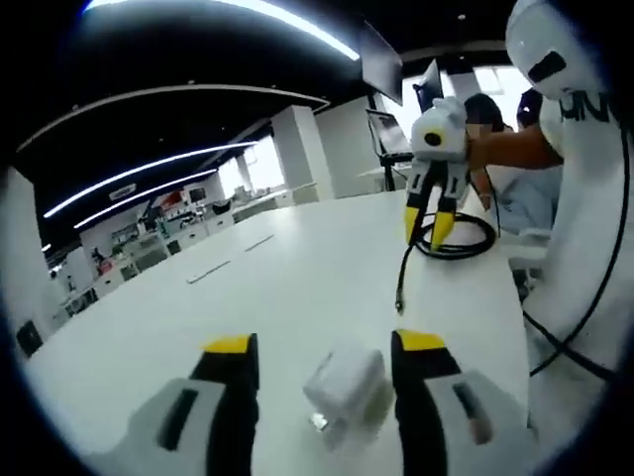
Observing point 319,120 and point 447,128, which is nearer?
point 447,128

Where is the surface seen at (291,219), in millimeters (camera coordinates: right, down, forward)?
(-117, -71, 816)

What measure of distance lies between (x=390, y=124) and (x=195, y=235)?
7.521 feet

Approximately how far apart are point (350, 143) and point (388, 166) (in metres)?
4.532

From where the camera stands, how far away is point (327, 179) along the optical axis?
15.987 ft

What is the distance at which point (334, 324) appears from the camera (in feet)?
0.647

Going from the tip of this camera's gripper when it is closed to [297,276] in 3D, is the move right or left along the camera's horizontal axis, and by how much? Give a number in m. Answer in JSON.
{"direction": "left", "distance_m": 0.035}

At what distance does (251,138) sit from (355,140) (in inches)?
114.92

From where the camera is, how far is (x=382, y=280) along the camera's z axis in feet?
0.819

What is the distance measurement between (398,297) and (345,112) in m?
5.687

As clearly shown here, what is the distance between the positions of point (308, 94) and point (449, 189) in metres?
4.787

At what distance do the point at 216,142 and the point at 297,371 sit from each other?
571.4 cm

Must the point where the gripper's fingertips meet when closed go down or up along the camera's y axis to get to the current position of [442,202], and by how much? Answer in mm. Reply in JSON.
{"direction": "up", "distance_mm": 94}

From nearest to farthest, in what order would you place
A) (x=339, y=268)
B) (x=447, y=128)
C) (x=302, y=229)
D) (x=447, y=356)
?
1. (x=447, y=356)
2. (x=447, y=128)
3. (x=339, y=268)
4. (x=302, y=229)

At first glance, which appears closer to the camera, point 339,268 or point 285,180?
point 339,268

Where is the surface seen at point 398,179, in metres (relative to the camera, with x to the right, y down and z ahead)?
(0.859, -0.640, 2.151)

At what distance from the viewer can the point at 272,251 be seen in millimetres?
490

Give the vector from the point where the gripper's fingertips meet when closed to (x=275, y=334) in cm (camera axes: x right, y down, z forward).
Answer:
(-4.6, 5.4, 7.9)

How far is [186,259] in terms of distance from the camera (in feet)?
2.314

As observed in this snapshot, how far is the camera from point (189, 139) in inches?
141.88

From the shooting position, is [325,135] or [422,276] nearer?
[422,276]

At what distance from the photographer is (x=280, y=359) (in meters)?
0.166

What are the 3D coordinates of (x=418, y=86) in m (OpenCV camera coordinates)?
(0.845, -1.312, 1.319)

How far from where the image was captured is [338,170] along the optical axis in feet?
17.934

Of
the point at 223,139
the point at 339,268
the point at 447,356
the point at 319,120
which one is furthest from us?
the point at 319,120

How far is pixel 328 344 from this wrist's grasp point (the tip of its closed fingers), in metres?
0.068

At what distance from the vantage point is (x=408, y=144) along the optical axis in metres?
1.033
